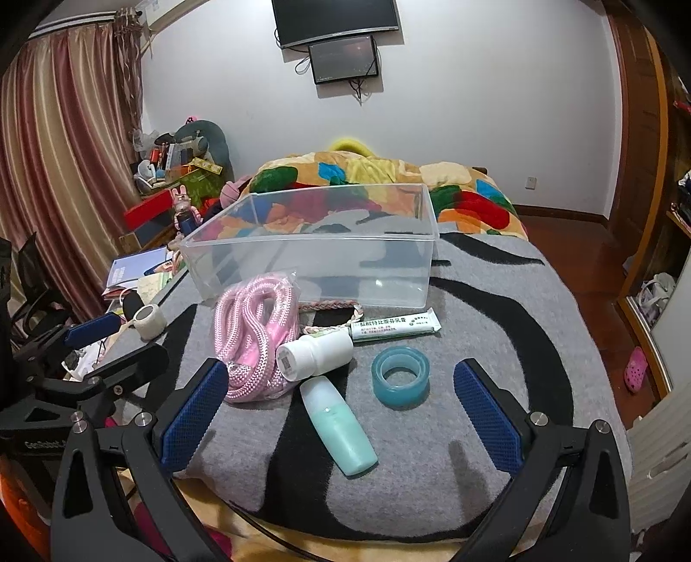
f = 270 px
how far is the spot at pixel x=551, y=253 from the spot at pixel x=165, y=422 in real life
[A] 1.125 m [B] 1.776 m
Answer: B
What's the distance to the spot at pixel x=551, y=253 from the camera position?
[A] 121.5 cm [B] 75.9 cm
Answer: A
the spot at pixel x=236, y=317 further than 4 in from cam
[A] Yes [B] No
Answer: A
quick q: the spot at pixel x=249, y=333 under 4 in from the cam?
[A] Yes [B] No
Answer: B
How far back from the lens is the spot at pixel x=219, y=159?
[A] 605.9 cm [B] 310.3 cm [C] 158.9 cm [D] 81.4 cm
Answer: C
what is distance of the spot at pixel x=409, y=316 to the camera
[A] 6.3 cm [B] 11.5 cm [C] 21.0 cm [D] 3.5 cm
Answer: C
